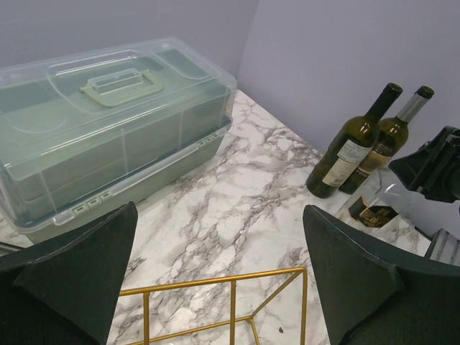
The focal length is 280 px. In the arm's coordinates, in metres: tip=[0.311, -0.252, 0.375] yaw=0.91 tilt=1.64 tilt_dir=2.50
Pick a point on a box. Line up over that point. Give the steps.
Box: at (95, 121)
Going straight down, the gripper lands: below the picture
Error right in the picture ≈ -0.146 m
Error up in the picture ≈ 0.219 m
Picture right, in the arm's axes = (cos(yaw), sin(yaw)) = (cos(0.91), sin(0.91)) = (0.614, 0.790)
Picture up, in the arm's axes = (-sin(yaw), cos(yaw)) = (-0.790, 0.614)
Move = error right * picture right + error up * picture up = -0.146 * (0.614, 0.790) + 0.219 * (-0.790, 0.614) = (-0.263, 0.019) m
New position = tip + move = (0.311, -0.252) + (-0.263, 0.019) = (0.048, -0.233) m
Length of the move = sqrt((-0.263)^2 + 0.019^2) = 0.264 m
Lined up before the move (within 0.02 m)? 0.264 >= 0.02, so no
